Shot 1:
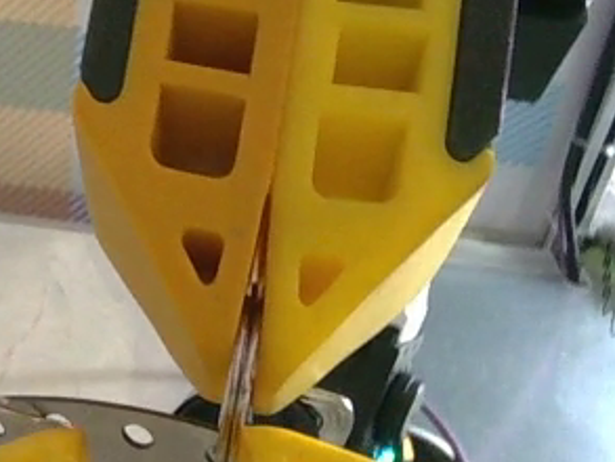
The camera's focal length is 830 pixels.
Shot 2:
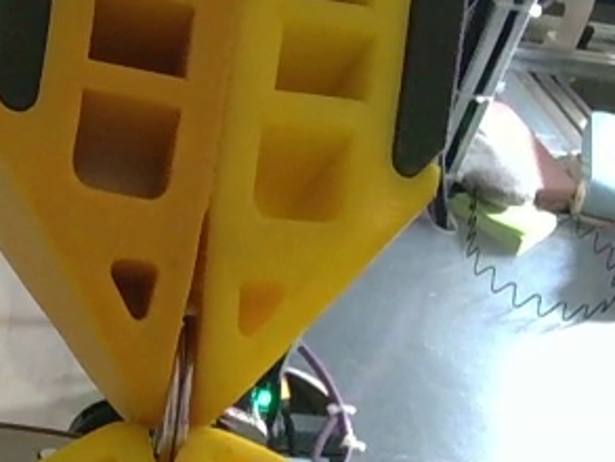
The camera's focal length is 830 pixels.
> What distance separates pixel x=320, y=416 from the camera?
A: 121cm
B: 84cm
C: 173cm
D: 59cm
D: 59cm
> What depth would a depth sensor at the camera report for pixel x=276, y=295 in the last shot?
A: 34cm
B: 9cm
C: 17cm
B: 9cm
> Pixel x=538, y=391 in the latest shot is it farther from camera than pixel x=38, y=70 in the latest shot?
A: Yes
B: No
A: Yes
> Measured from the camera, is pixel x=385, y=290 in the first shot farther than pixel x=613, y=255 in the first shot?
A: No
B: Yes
A: No
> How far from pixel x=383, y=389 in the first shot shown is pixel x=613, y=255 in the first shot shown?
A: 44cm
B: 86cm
A: 44cm
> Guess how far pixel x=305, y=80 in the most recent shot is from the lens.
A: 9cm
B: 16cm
A: 9cm
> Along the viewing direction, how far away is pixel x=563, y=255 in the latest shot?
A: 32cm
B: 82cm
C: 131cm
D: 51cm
B: 82cm
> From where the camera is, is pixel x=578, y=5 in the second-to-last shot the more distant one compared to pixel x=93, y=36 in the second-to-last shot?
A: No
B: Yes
B: Yes
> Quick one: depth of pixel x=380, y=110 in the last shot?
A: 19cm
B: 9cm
B: 9cm
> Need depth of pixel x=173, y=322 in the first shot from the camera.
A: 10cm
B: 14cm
A: 10cm
